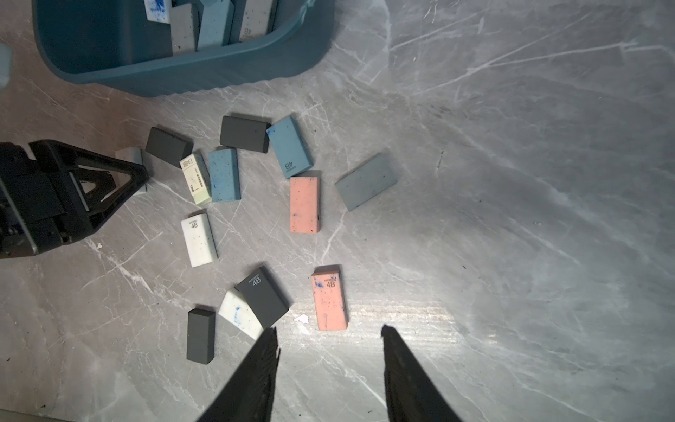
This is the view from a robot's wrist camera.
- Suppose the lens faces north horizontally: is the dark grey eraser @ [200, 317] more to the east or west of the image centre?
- west
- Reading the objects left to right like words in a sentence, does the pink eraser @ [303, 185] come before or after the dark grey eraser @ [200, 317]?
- after
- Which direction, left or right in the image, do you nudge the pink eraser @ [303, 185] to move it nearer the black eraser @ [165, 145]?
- left
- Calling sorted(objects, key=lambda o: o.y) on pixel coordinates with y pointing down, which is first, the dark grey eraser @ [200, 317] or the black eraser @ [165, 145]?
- the black eraser
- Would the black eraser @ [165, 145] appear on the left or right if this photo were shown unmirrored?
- left
